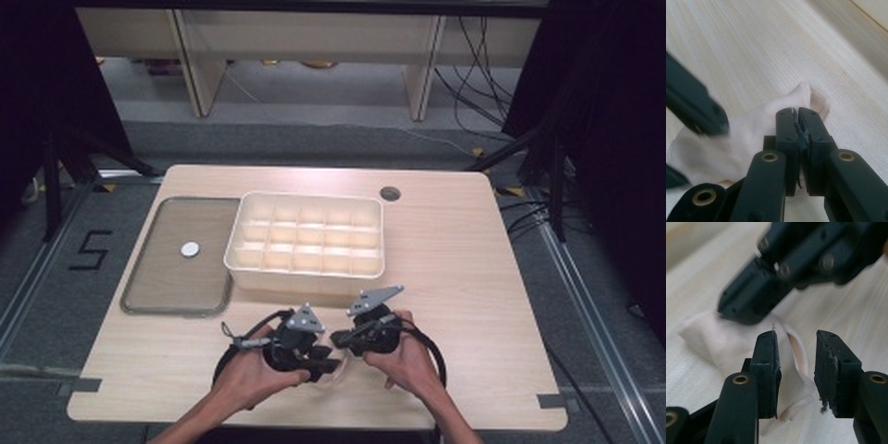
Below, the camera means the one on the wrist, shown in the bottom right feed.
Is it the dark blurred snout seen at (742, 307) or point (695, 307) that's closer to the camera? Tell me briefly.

That would be the dark blurred snout seen at (742, 307).

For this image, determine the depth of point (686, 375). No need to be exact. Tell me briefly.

I'd say 5 inches.

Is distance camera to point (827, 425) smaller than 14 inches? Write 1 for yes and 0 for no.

1

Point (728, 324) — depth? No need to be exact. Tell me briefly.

Its depth is about 5 inches.

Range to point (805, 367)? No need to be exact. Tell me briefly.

The camera is 5 inches from point (805, 367).

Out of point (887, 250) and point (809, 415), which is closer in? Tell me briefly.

Point (887, 250) is nearer the lens.

